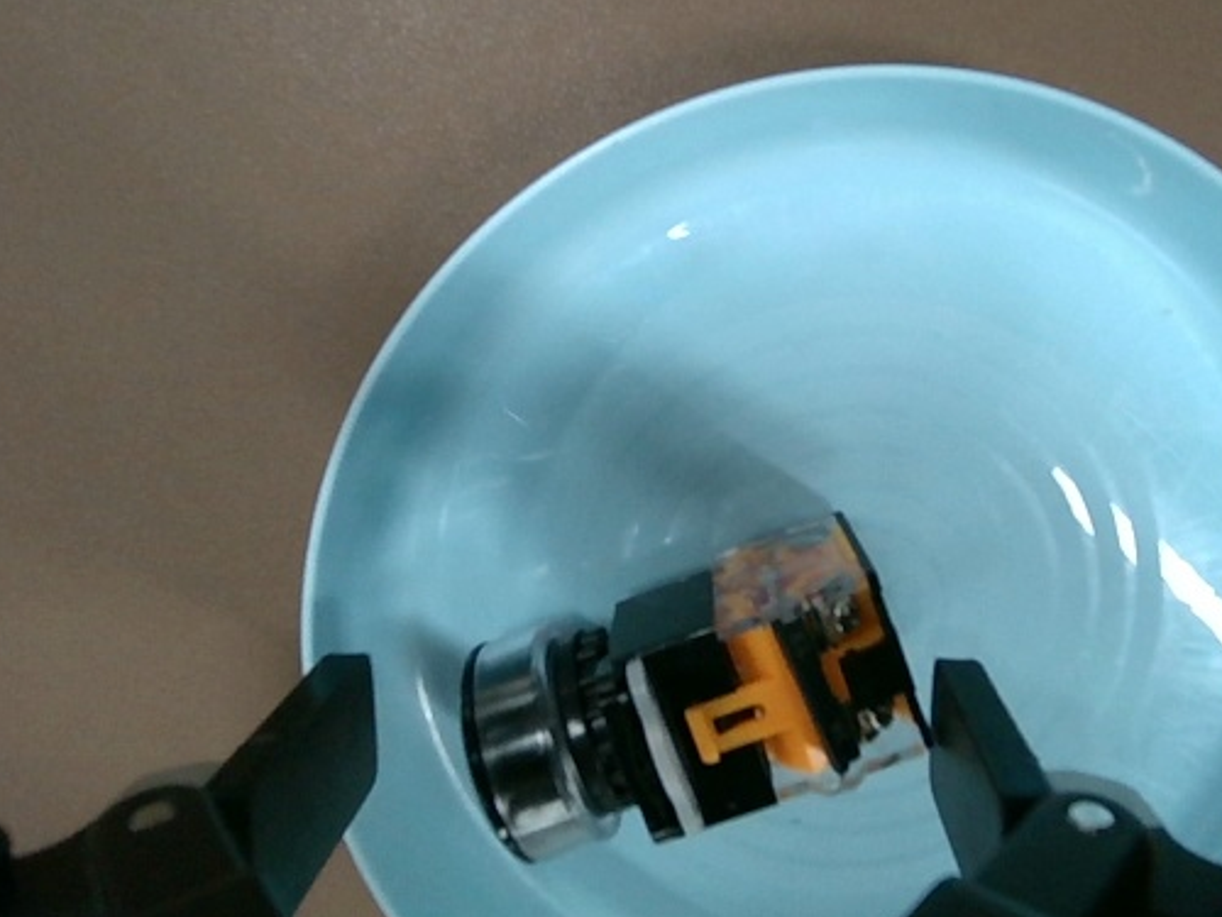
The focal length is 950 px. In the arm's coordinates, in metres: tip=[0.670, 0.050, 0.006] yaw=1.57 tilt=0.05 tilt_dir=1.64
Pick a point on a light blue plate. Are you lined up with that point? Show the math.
Light blue plate: at (956, 306)
Going straight down, the gripper lands at: (652, 711)
Error right in the image ≈ 0.055 m
Error up in the image ≈ 0.069 m
Image right, in the arm's axes = (cos(yaw), sin(yaw)) = (cos(1.57), sin(1.57)) = (0.001, 1.000)
Image up, in the arm's axes = (-sin(yaw), cos(yaw)) = (-1.000, 0.001)
Move = error right × image right + error up × image up = 0.055 × (0.001, 1.000) + 0.069 × (-1.000, 0.001) = (-0.069, 0.055) m
New position = tip + move = (0.670, 0.050) + (-0.069, 0.055) = (0.601, 0.105) m
Distance to move = √((-0.069)² + 0.055²) = 0.088 m
Lined up (within 0.02 m)? 0.088 ≥ 0.02, so no
